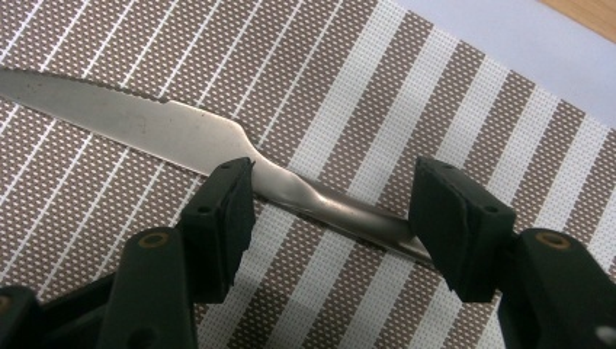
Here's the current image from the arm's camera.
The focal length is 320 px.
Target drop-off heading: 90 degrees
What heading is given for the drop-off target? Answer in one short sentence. The drop-off heading is 90 degrees.
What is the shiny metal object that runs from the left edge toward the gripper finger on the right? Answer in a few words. A metal table knife.
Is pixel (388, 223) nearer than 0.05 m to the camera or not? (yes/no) No.
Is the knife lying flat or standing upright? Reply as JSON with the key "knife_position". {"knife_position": "lying flat"}
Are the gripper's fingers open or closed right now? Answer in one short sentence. The gripper is open, with a gap between its fingers.
